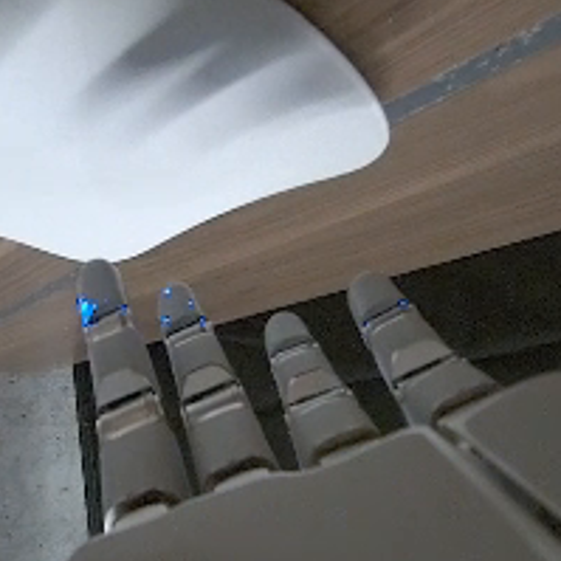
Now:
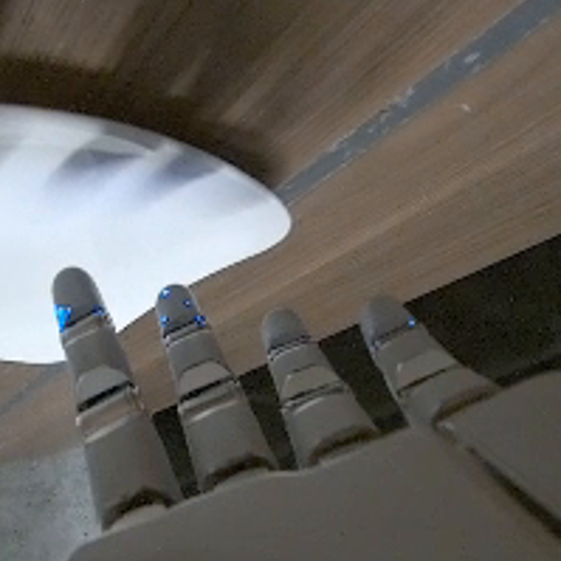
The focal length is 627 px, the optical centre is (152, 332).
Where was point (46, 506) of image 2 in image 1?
[22, 420]
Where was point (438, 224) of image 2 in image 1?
[494, 185]
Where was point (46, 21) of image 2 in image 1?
out of view
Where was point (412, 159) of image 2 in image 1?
[504, 106]
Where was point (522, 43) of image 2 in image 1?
out of view
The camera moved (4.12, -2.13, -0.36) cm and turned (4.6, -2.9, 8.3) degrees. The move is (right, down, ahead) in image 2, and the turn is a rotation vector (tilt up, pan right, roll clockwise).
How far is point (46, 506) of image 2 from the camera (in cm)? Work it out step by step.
In image 1: (22, 420)
Lens distortion: small, but non-square pixels can throw off triangulation
Estimated depth ≈ 107.6 cm
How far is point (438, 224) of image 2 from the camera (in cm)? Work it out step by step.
In image 1: (494, 185)
Lens distortion: small, but non-square pixels can throw off triangulation
Estimated depth ≈ 37.5 cm
